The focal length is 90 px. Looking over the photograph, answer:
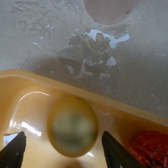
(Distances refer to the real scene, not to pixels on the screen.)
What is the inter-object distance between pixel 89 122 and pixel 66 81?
0.066 meters

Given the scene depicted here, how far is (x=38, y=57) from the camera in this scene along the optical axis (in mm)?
135

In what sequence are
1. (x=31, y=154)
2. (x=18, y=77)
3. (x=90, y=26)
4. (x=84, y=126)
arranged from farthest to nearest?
(x=90, y=26) → (x=31, y=154) → (x=84, y=126) → (x=18, y=77)

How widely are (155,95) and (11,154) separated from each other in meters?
0.189

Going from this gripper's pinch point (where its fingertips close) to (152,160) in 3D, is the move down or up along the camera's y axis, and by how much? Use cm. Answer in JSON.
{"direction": "down", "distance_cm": 1.9}

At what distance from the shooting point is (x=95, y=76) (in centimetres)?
15.0

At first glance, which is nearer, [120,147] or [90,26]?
[120,147]

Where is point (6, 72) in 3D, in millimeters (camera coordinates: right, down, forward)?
(-65, -9, 67)

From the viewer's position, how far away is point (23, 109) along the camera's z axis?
0.397ft

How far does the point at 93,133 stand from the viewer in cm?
10.1

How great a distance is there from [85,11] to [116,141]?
0.167 metres

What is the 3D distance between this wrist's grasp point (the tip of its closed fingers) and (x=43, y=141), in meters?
0.057

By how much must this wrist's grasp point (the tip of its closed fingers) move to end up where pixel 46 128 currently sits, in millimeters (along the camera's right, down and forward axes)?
(-34, 9, 35)

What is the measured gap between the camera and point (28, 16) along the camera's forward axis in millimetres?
135

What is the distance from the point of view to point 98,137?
141 millimetres

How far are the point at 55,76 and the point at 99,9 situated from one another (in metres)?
0.105

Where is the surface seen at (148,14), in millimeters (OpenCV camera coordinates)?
(96, -100, 171)

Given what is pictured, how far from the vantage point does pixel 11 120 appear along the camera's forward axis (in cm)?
11.6

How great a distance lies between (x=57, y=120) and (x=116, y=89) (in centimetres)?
10.1

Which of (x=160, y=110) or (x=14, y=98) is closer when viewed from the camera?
(x=14, y=98)

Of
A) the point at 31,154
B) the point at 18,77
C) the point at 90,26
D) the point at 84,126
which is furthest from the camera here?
the point at 90,26

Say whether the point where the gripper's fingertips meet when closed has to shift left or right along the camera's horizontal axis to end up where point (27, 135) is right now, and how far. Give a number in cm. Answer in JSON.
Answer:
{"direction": "left", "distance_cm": 6.1}

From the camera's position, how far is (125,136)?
0.145m

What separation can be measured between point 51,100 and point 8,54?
9.7 centimetres

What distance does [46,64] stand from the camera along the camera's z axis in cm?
13.7

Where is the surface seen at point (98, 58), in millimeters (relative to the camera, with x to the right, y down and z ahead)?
(20, -36, 152)
